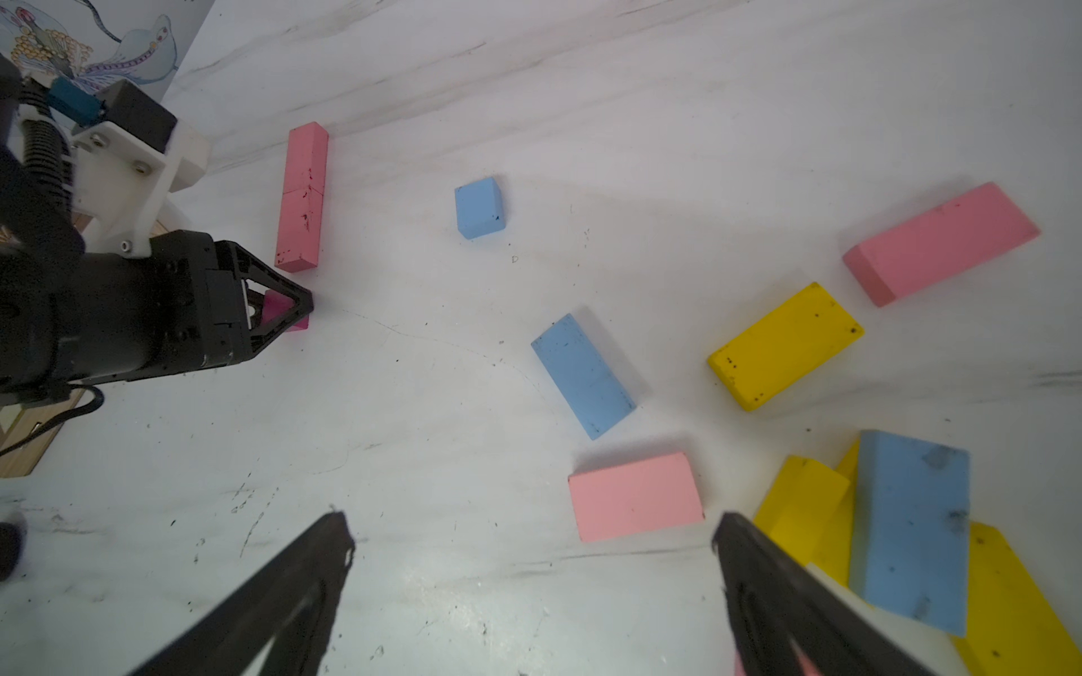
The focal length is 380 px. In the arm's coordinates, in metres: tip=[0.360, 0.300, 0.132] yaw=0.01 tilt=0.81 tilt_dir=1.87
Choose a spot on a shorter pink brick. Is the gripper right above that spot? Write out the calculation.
Shorter pink brick: at (634, 497)
Where the gripper would land: (589, 495)
Gap right in the image: about 0.022 m
Gap up in the image: about 0.000 m
Image right, in the arm's axes = (cos(yaw), sin(yaw)) = (cos(0.01), sin(0.01)) = (1.000, 0.010)
Image up, in the arm's axes = (-sin(yaw), cos(yaw)) = (-0.010, 1.000)
Move = gap right * image right + gap up * image up = 0.022 * (1.000, 0.010) + 0.000 * (-0.010, 1.000) = (0.022, 0.000) m
Target = tip + move = (0.360, 0.300) + (0.022, 0.000) = (0.382, 0.300) m
Distance to move = sqrt(0.022^2 + 0.000^2) = 0.022 m
Lined up (within 0.02 m)? 0.022 >= 0.02, so no
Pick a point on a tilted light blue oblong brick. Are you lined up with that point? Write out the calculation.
Tilted light blue oblong brick: at (910, 526)
Where the gripper would land: (589, 495)
Gap right in the image: about 0.122 m
Gap up in the image: about -0.005 m
Image right, in the arm's axes = (cos(yaw), sin(yaw)) = (cos(0.01), sin(0.01)) = (1.000, 0.010)
Image up, in the arm's axes = (-sin(yaw), cos(yaw)) = (-0.010, 1.000)
Move = gap right * image right + gap up * image up = 0.122 * (1.000, 0.010) + (-0.005) * (-0.010, 1.000) = (0.122, -0.004) m
Target = tip + move = (0.360, 0.300) + (0.122, -0.004) = (0.482, 0.296) m
Distance to move = sqrt(0.122^2 + (-0.004)^2) = 0.122 m
Lined up (within 0.02 m)? 0.122 >= 0.02, so no
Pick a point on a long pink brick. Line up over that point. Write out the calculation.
Long pink brick: at (939, 243)
Where the gripper would land: (589, 495)
Gap right in the image: about 0.165 m
Gap up in the image: about 0.105 m
Image right, in the arm's axes = (cos(yaw), sin(yaw)) = (cos(0.01), sin(0.01)) = (1.000, 0.010)
Image up, in the arm's axes = (-sin(yaw), cos(yaw)) = (-0.010, 1.000)
Move = gap right * image right + gap up * image up = 0.165 * (1.000, 0.010) + 0.105 * (-0.010, 1.000) = (0.164, 0.107) m
Target = tip + move = (0.360, 0.300) + (0.164, 0.107) = (0.524, 0.407) m
Distance to move = sqrt(0.164^2 + 0.107^2) = 0.196 m
Already lined up (within 0.02 m)? 0.196 >= 0.02, so no
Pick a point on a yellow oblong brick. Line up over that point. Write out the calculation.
Yellow oblong brick: at (784, 345)
Where the gripper would land: (589, 495)
Gap right in the image: about 0.097 m
Gap up in the image: about 0.065 m
Image right, in the arm's axes = (cos(yaw), sin(yaw)) = (cos(0.01), sin(0.01)) = (1.000, 0.010)
Image up, in the arm's axes = (-sin(yaw), cos(yaw)) = (-0.010, 1.000)
Move = gap right * image right + gap up * image up = 0.097 * (1.000, 0.010) + 0.065 * (-0.010, 1.000) = (0.096, 0.066) m
Target = tip + move = (0.360, 0.300) + (0.096, 0.066) = (0.456, 0.366) m
Distance to move = sqrt(0.096^2 + 0.066^2) = 0.116 m
Already lined up (within 0.02 m)? 0.116 >= 0.02, so no
